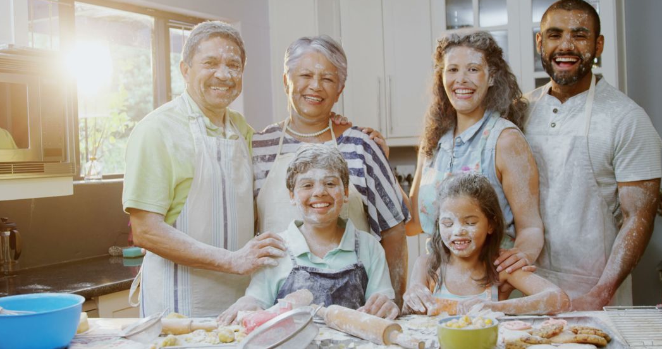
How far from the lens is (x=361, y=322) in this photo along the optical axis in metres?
1.27

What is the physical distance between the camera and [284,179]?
171 cm

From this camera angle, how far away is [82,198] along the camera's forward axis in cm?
272

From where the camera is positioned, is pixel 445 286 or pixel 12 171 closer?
pixel 445 286

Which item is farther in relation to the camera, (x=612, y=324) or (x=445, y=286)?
(x=445, y=286)

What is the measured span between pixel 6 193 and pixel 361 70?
2116 mm

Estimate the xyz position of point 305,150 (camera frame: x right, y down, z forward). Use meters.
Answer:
(-0.07, -0.06, 1.57)

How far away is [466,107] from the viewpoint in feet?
5.57

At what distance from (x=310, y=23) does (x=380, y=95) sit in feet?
1.92

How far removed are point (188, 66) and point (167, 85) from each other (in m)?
1.63

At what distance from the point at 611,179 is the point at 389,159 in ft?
7.61

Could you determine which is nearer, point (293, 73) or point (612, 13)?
point (293, 73)

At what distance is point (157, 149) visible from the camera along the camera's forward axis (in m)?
1.59

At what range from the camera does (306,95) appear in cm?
171

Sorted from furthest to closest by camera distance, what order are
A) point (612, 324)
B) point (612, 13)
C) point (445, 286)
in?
point (612, 13)
point (445, 286)
point (612, 324)

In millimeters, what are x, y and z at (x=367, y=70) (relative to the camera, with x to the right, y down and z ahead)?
(213, -615, 3596)

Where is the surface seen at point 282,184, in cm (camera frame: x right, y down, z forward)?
(-14, 3, 171)

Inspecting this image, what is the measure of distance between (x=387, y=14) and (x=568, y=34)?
185 cm

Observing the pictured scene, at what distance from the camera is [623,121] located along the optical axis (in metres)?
1.75

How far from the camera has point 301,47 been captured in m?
1.73

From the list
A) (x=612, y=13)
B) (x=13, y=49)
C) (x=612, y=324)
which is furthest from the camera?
(x=612, y=13)

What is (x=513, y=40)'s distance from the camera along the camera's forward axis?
3.26 metres

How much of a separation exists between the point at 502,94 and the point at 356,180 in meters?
0.48
